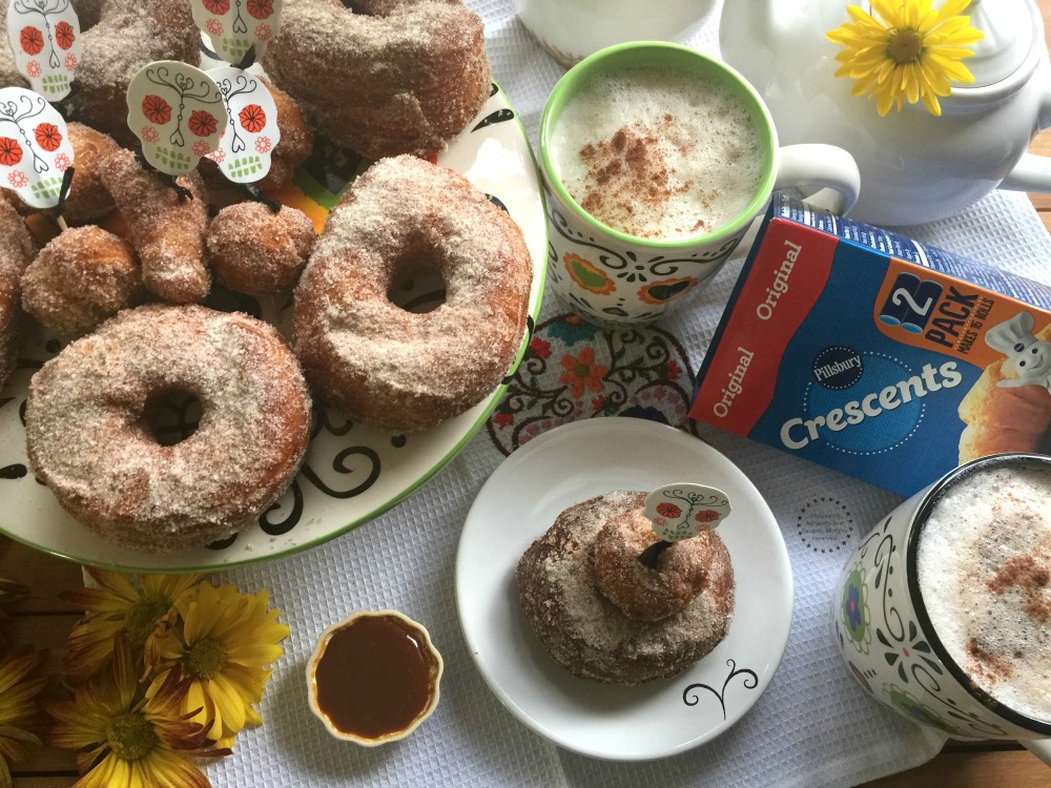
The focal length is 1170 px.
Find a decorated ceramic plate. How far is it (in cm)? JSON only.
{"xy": [595, 702], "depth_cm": 50.3}
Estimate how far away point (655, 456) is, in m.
0.537
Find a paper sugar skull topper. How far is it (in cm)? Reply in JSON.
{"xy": [245, 125], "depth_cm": 46.5}
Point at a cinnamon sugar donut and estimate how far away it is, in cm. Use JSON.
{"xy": [189, 469], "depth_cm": 43.5}
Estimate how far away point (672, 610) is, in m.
0.482
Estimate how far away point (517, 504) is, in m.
0.530
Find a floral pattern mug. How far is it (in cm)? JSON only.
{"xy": [663, 265], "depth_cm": 48.8}
